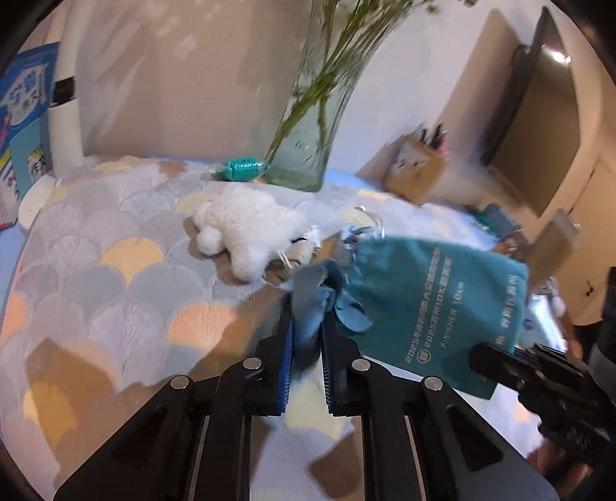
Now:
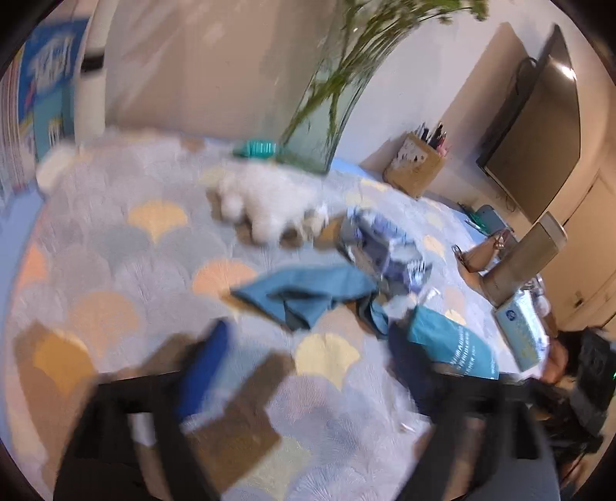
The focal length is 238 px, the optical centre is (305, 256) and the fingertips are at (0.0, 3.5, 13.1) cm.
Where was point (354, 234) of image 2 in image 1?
[349, 258]
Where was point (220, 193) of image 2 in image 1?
[197, 225]
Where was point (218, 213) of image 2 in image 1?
[196, 248]
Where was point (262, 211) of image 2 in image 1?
[240, 244]
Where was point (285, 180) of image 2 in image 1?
[266, 204]
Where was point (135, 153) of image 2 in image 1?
[111, 185]
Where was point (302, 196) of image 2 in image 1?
[286, 221]
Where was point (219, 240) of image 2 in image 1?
[197, 279]
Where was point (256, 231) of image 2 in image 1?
[235, 267]
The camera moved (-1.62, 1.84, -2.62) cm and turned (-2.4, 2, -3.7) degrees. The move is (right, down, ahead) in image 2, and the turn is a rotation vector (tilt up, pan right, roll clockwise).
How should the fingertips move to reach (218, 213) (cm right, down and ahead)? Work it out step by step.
In image 1: (196, 248)
Lens distortion: too large to triangulate
Depth by eye ≈ 20.6 cm
Right of the camera ≈ -7.9 cm
Down from the camera ≈ -4.0 cm
Offset = (right, down, depth) − fingertips = (-7.9, -4.0, 20.6) − (0.0, 3.5, 13.1) = (-7.9, -7.5, 7.5) cm
Is that point where the fingertips would close? no
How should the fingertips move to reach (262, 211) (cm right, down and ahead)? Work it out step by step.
In image 1: (240, 244)
Lens distortion: small
With the camera's turn undone = (240, 244) rotated by (2.4, -2, 3.7) degrees = (232, 229)
Parallax in x = 232 − 262 = -30 px
Pixels from centre = 232 − 305 = -73 px
Depth = (focal length × move right − pixels from centre × move ahead) ÷ parallax = (238 × (-1.62) − (-73) × (-2.62)) ÷ (-30) = (-385.56 − 191.26) ÷ (-30) = -576.82 ÷ (-30) = 19.2 cm
Right of the camera = (x − centre x) × depth ÷ focal length = (262 − 305) × 19.2 ÷ 238 = -3.5 cm
Down from the camera = (y − centre y) × depth ÷ focal length = (211 − 256) × 19.2 ÷ 238 = -3.6 cm
Offset = (right, down, depth) − fingertips = (-3.5, -3.6, 19.2) − (0.0, 3.5, 13.1) = (-3.5, -7.1, 6.1) cm
Is that point where the fingertips would close? no
